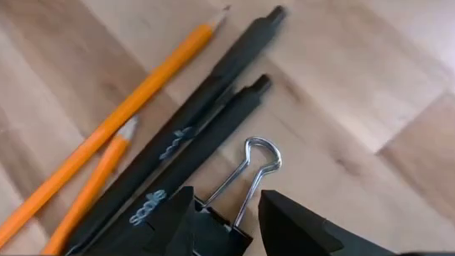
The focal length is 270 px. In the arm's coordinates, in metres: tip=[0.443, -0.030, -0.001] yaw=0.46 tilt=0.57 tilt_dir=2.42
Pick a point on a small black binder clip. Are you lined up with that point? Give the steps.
Small black binder clip: at (220, 244)
Where the gripper would land: (232, 196)
Gap right in the image ≈ -0.004 m
Gap up in the image ≈ -0.020 m
Image right, in the arm's axes = (cos(yaw), sin(yaw)) = (cos(0.46), sin(0.46)) = (0.896, 0.444)
Image up, in the arm's axes = (-sin(yaw), cos(yaw)) = (-0.444, 0.896)
Move = gap right × image right + gap up × image up = -0.004 × (0.896, 0.444) + (-0.020) × (-0.444, 0.896) = (0.005, -0.020) m
Target = tip + move = (0.443, -0.030) + (0.005, -0.020) = (0.448, -0.050) m
Distance to move = √(0.005² + (-0.020)²) = 0.021 m
Lined up (within 0.02 m)? 0.021 ≥ 0.02, so no
